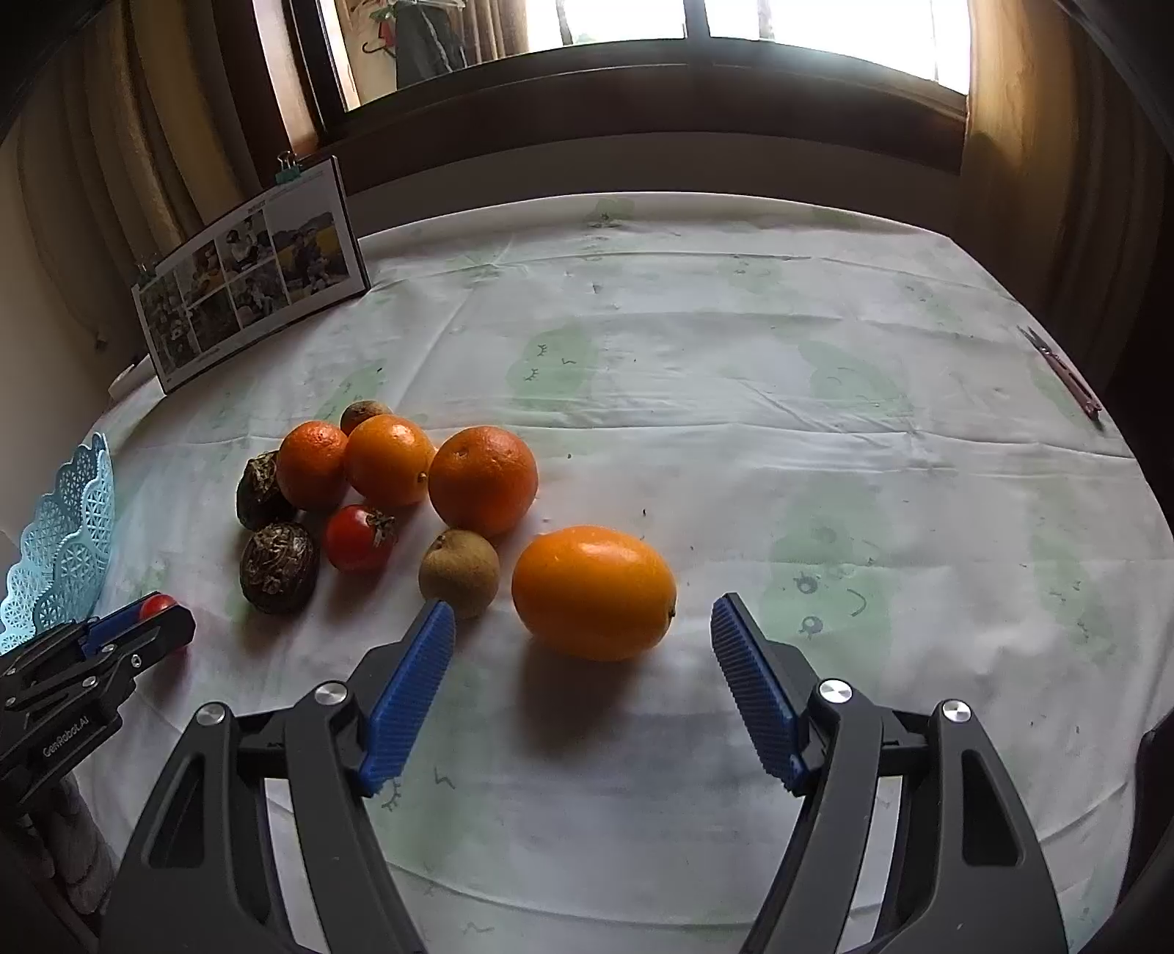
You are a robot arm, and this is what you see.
Between the cherry tomato seen at [360, 534] and the oval orange fruit seen at [593, 591], the bigger one in real life is the oval orange fruit.
In the image, the oval orange fruit seen at [593, 591] is, relative to the cherry tomato seen at [360, 534], on the right.
To get to the spot where the oval orange fruit seen at [593, 591] is, the kiwi seen at [458, 568] should go, by the camera's axes, 1.6 inches right, 0.0 inches down and 0.8 inches back.
